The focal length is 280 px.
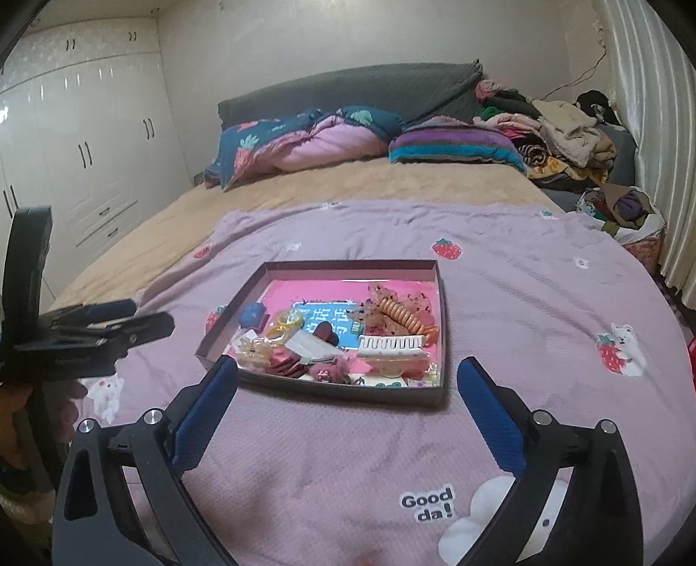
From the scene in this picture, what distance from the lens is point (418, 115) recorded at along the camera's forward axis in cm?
165.9

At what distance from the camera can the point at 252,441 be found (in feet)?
0.799

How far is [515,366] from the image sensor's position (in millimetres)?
263

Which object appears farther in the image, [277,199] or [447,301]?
[277,199]

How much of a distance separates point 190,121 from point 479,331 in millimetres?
3021

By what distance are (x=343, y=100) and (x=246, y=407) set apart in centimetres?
208.4

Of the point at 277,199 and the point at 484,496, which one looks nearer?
the point at 484,496

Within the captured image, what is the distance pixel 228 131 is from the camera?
127.9 centimetres

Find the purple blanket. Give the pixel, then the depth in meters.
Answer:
[529, 303], 0.333 meters

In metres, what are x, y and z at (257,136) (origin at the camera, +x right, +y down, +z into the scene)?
(-0.459, -0.750, 1.204)

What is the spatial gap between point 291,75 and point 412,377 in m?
2.422

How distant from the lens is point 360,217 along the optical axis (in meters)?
0.646

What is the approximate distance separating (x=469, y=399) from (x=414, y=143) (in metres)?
1.207

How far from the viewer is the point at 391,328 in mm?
320

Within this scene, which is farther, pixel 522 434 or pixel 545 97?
pixel 545 97

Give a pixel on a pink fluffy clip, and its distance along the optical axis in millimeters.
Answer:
(325, 372), 263 millimeters

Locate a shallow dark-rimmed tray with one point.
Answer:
(350, 263)

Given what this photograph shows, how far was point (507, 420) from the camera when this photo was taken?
6.7cm

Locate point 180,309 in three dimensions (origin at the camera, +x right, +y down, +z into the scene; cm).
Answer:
(-31.8, 4.9, 45.0)

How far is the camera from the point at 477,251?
45.9 centimetres
